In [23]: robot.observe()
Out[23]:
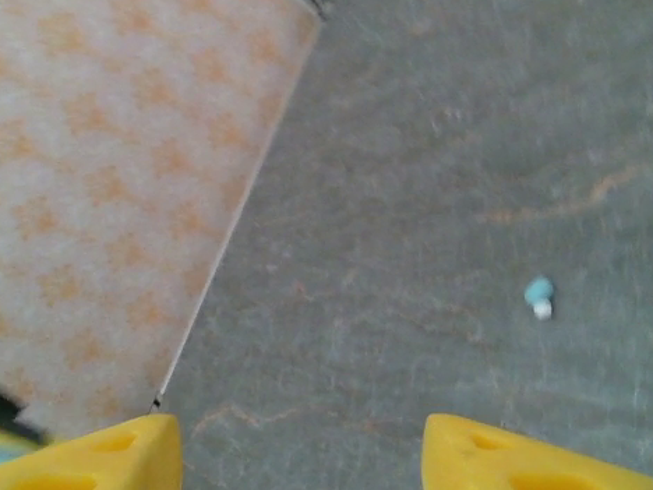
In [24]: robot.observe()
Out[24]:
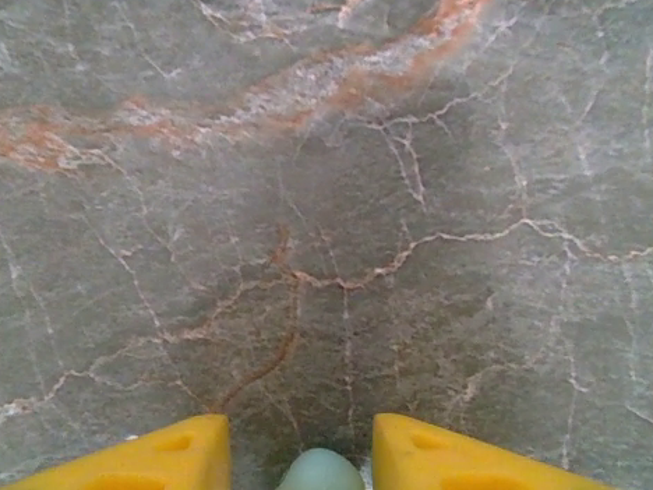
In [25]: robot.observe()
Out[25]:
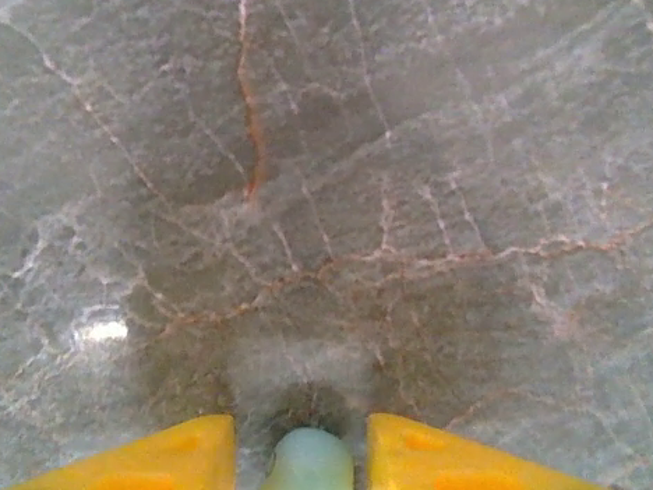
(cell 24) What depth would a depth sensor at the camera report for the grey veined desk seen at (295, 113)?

The camera is 8.7 centimeters from the grey veined desk seen at (295, 113).

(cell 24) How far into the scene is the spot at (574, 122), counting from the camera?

I'd estimate 8.4 centimeters.

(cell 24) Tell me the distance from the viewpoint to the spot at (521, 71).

Its depth is about 8.3 centimeters.

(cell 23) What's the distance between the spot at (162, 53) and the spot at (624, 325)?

Close to 62.8 centimeters.

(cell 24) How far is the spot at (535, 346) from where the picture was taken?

It's 9.1 centimeters away.

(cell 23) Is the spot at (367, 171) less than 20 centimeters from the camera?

No.

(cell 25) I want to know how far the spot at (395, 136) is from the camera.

It's about 7.4 centimeters away.

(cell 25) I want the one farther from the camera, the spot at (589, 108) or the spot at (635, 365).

The spot at (635, 365) is further.

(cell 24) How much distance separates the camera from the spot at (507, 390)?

It's 9.2 centimeters away.

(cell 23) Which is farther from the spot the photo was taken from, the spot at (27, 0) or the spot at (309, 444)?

The spot at (27, 0), it's more distant.

